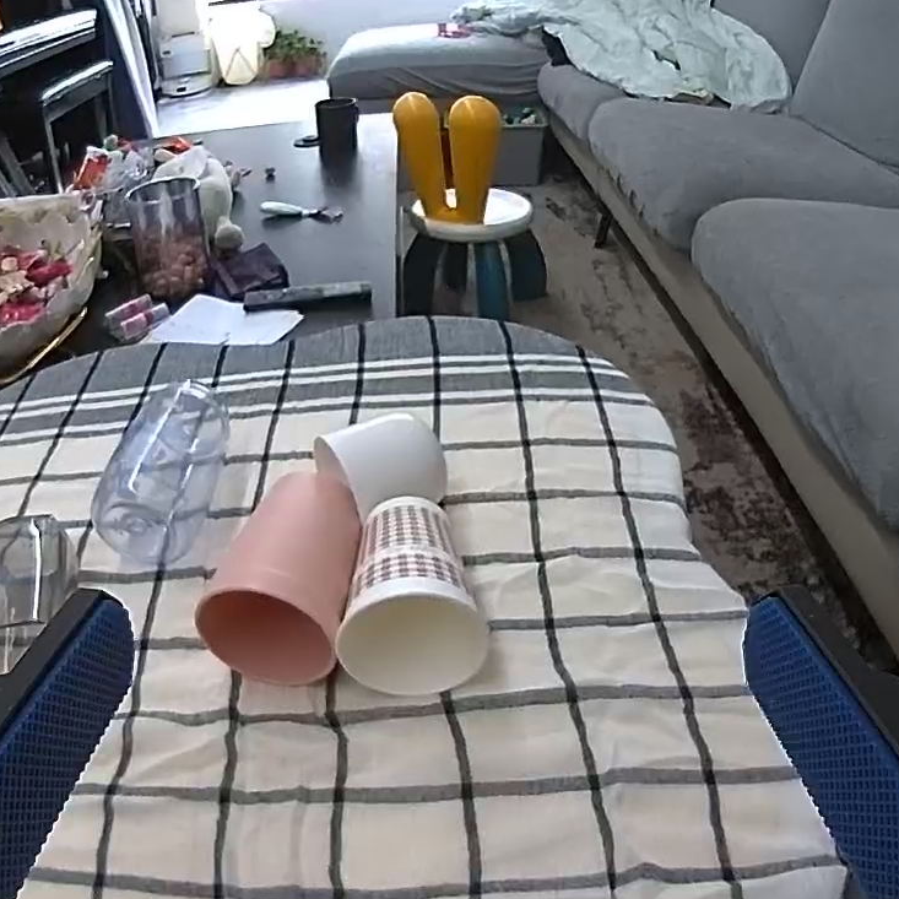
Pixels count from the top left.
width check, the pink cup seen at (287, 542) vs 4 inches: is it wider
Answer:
Nope
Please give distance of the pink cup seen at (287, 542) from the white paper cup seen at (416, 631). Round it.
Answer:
3 inches
